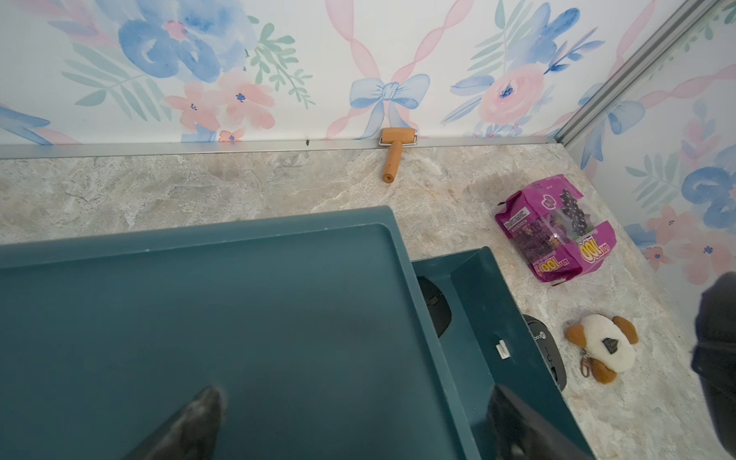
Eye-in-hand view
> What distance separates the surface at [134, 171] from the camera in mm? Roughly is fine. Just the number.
364
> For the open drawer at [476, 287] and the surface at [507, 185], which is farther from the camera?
surface at [507, 185]
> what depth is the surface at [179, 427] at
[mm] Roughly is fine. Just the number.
70
